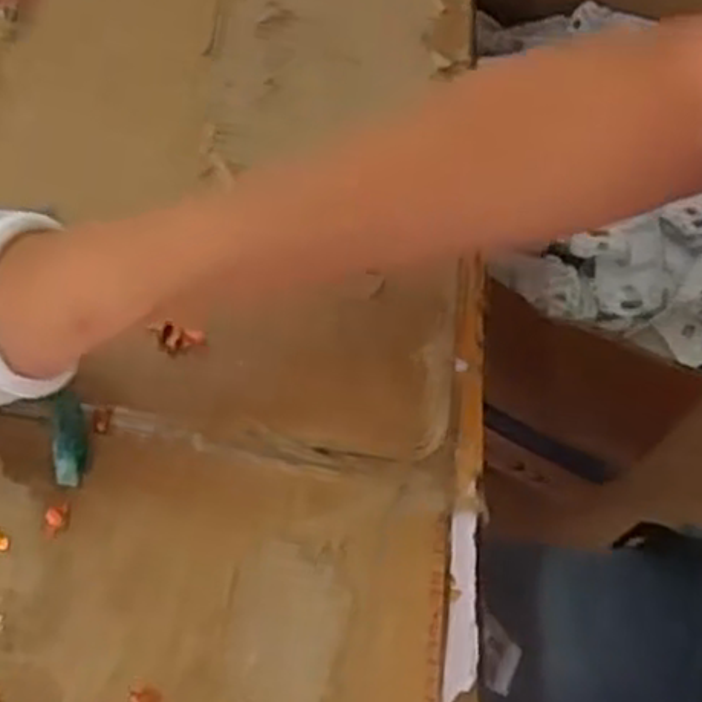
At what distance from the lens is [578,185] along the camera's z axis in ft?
1.26

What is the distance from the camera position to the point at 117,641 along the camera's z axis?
393 mm

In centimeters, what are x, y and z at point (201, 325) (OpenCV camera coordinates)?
(-6.4, -1.1, 45.1)

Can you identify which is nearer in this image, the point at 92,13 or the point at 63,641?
the point at 63,641

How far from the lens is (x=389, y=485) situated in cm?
43.1

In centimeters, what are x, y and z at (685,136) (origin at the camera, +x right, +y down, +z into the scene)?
(11.8, -7.6, 37.5)

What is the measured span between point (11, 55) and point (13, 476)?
22.5cm

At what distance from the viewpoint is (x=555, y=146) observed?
1.228 feet

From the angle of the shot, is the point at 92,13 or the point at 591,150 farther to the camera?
the point at 92,13

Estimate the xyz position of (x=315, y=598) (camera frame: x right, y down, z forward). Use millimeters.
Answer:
(-14, 93, 406)

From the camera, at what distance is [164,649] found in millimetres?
395

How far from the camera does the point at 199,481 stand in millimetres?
427

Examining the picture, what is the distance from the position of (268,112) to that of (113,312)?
0.650 feet

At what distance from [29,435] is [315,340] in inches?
4.90

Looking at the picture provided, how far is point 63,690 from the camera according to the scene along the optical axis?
1.256 ft

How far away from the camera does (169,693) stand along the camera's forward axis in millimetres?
388

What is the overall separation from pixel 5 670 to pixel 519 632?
0.29 m

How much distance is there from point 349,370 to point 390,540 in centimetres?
7.7

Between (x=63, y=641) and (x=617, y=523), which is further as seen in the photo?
(x=617, y=523)

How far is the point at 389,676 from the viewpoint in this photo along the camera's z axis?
39.6cm

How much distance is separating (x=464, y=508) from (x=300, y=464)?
0.07 meters

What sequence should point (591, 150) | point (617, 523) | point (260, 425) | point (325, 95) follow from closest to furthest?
point (591, 150), point (260, 425), point (325, 95), point (617, 523)

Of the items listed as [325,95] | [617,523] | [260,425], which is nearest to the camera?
[260,425]
